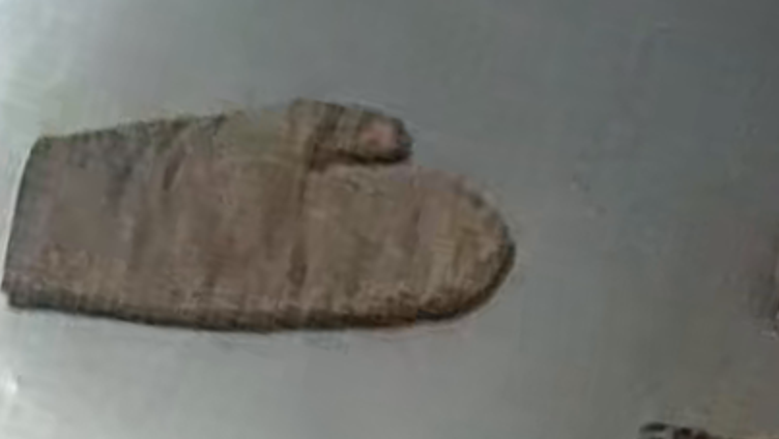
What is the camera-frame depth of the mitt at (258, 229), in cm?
93.2
